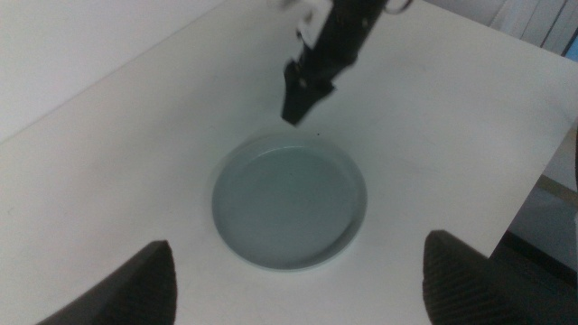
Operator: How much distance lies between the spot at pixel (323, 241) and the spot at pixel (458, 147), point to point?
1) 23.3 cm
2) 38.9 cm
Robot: 1
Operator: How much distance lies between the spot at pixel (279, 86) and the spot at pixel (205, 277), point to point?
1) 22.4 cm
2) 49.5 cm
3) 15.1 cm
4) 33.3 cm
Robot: 4
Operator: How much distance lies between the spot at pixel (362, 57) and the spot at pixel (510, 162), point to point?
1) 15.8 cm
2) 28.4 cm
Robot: 2
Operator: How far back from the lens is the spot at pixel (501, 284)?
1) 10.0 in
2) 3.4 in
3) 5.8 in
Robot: 2
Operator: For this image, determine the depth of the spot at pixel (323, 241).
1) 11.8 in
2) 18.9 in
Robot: 2
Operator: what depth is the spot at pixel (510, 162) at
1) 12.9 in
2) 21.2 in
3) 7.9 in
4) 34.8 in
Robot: 2
